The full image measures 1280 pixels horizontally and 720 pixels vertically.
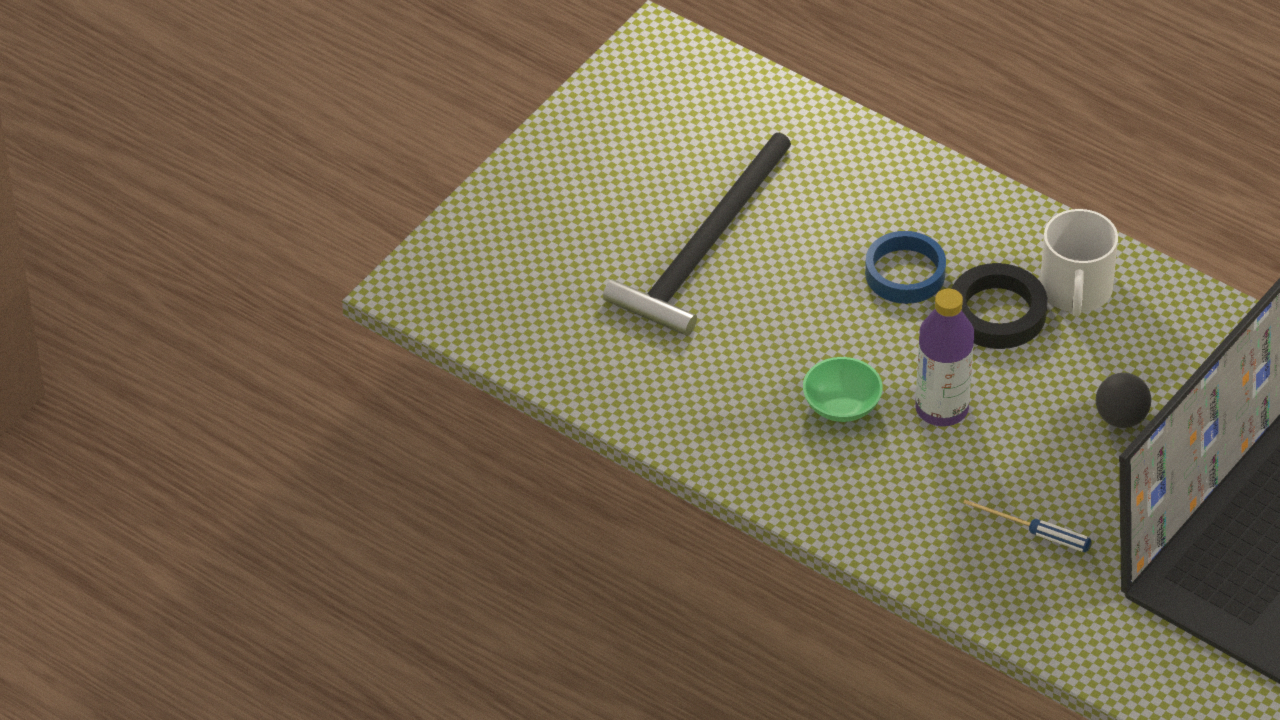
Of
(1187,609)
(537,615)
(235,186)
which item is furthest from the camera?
(235,186)

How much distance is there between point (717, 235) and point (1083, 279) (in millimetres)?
432

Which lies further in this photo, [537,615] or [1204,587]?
[537,615]

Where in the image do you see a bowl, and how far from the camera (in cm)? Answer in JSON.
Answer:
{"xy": [842, 388], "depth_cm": 521.4}

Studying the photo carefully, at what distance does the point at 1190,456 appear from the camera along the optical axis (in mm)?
4997

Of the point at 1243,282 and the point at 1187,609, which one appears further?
the point at 1243,282

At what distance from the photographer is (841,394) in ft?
17.085

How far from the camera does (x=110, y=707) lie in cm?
571.3

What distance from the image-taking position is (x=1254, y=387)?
5070 millimetres

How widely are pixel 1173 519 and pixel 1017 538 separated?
17.4 cm

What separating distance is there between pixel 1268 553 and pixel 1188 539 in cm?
8.8

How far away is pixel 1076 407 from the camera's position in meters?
5.198

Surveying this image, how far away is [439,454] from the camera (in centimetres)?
598.3

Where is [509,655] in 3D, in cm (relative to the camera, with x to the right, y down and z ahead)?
(-16.3, 37.0, 576.3)

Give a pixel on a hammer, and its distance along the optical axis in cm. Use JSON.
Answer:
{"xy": [697, 247], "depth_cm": 533.2}

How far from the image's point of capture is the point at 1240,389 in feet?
16.531

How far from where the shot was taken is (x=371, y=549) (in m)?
5.878

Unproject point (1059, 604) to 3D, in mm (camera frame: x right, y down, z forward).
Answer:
(457, 266, 5010)
